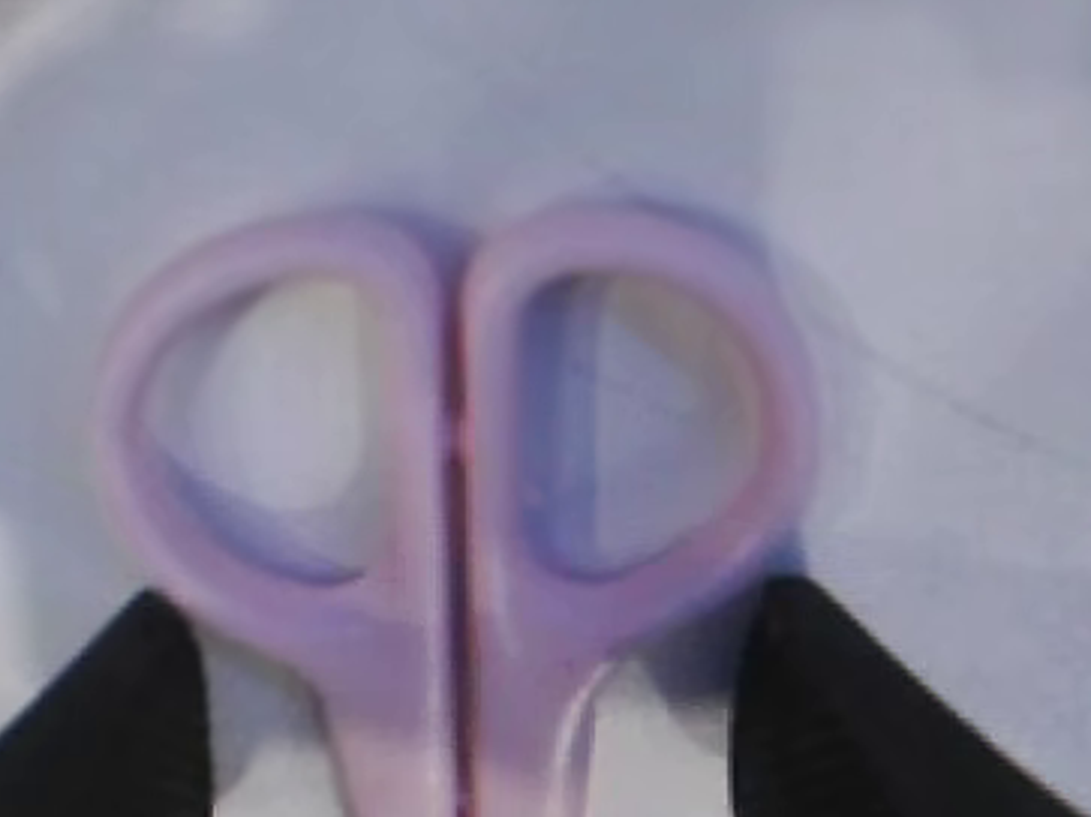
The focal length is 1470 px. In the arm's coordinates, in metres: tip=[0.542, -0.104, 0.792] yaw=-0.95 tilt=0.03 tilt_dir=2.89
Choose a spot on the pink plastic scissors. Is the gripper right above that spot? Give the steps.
Pink plastic scissors: at (461, 524)
Where the gripper would land: (467, 625)
Error right in the image ≈ 0.000 m
Error up in the image ≈ 0.012 m
Image right, in the arm's axes = (cos(yaw), sin(yaw)) = (cos(-0.95), sin(-0.95)) = (0.582, -0.813)
Image up, in the arm's axes = (-sin(yaw), cos(yaw)) = (0.813, 0.582)
Move = error right × image right + error up × image up = 0.000 × (0.582, -0.813) + 0.012 × (0.813, 0.582) = (0.010, 0.007) m
Target = tip + move = (0.542, -0.104) + (0.010, 0.007) = (0.552, -0.097) m
Length of the move = √(0.010² + 0.007²) = 0.012 m
Lined up (within 0.02 m)? 0.012 < 0.02, so yes
